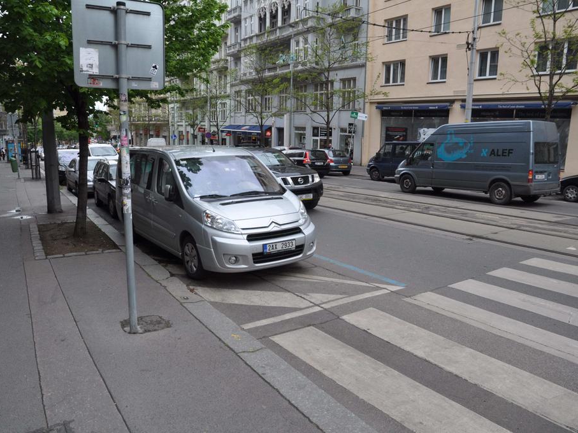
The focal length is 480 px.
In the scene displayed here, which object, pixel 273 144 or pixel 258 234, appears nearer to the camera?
pixel 258 234

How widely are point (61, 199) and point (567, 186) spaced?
17.0m

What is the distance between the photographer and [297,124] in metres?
42.4

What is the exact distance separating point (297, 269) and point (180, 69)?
503cm

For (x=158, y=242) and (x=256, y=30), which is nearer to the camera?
(x=158, y=242)

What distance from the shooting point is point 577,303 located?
5.79 m

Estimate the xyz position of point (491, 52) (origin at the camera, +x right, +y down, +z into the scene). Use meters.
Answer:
(11.31, -9.15, 26.51)

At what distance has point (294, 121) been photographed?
42.7 m

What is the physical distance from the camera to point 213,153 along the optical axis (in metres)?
7.81

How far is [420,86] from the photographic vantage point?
30.5 meters

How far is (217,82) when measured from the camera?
167 ft

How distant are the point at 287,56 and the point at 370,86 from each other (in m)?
9.38

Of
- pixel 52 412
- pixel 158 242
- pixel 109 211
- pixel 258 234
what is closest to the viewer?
pixel 52 412

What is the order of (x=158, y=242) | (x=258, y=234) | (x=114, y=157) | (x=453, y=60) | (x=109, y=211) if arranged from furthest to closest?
1. (x=453, y=60)
2. (x=114, y=157)
3. (x=109, y=211)
4. (x=158, y=242)
5. (x=258, y=234)

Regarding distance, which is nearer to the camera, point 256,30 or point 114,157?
point 114,157

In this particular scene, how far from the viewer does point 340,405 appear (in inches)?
141

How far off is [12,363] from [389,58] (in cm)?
3227

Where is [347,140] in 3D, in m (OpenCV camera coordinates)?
(4.52, -5.87, 36.72)

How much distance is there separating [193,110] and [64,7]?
160 ft

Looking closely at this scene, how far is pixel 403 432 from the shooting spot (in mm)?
3285

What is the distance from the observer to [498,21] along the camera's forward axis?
84.1 feet

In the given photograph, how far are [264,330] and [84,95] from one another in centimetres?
562

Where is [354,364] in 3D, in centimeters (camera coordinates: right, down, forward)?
(59, 132, 425)
